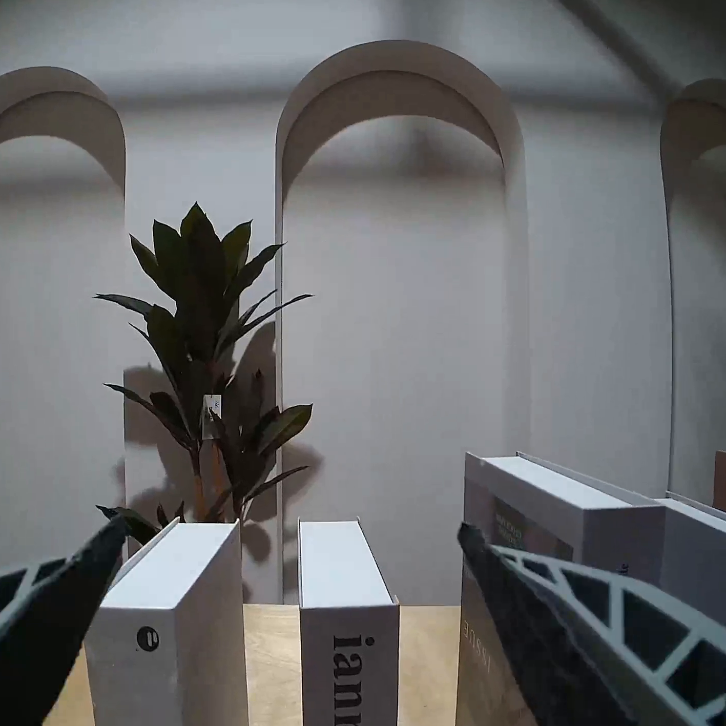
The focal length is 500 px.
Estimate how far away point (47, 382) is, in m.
1.774
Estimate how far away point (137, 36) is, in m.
1.526
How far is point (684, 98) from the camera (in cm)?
152.8
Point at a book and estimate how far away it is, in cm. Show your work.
Location: (347, 606)
Edges: (302, 722), (396, 720)
Size in pixels = sqrt((396 - 302)^2 + (722 - 720)^2) = 94 px
Physical size ≈ 4.5 cm
Depth = focal length * physical size / size in pixels = 500 * 4.5 / 94 = 23.9 cm
